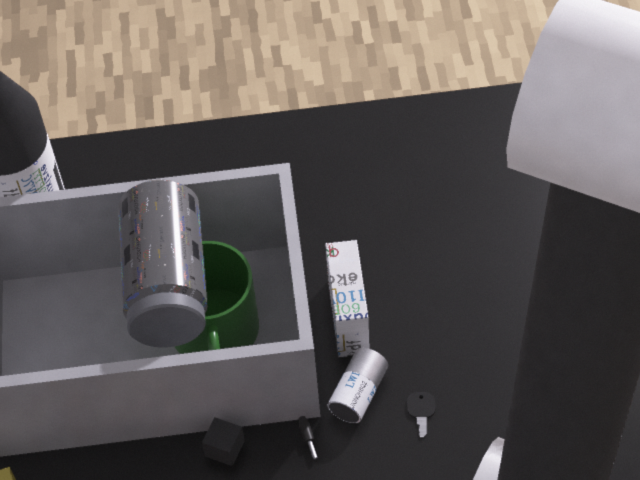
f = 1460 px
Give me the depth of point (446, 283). 1.40 metres
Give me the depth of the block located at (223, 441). 1.28 metres
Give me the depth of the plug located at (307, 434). 1.30 metres
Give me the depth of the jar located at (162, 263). 1.24 metres
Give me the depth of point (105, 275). 1.42 metres
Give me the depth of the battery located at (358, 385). 1.30 metres
